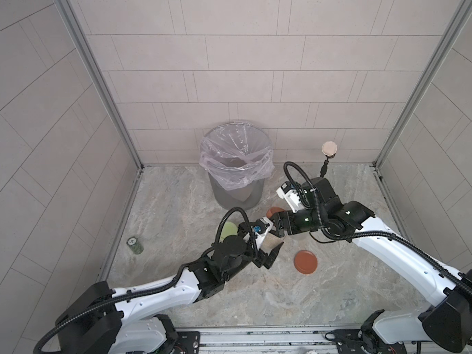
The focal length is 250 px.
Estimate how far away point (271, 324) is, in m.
0.783
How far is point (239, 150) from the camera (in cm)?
101.7
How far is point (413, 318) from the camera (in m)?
0.532
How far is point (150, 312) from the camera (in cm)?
48.2
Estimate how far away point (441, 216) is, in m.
0.858
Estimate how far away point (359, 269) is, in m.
0.895
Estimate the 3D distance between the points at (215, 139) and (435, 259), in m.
0.764
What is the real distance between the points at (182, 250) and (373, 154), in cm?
99.0
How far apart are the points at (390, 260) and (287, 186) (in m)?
0.308
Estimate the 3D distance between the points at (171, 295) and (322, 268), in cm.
58.0
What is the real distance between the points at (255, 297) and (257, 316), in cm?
5.9
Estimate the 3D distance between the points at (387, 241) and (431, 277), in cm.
8.8
